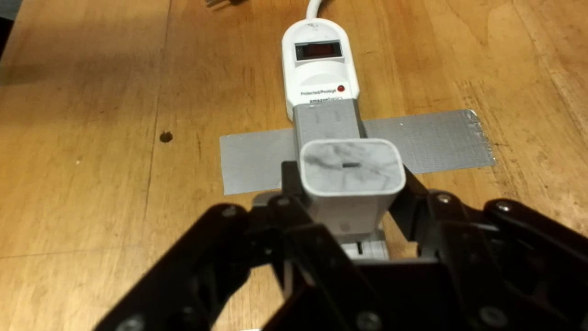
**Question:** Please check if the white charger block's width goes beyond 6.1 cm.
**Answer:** no

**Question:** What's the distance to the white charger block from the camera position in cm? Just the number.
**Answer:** 14.1

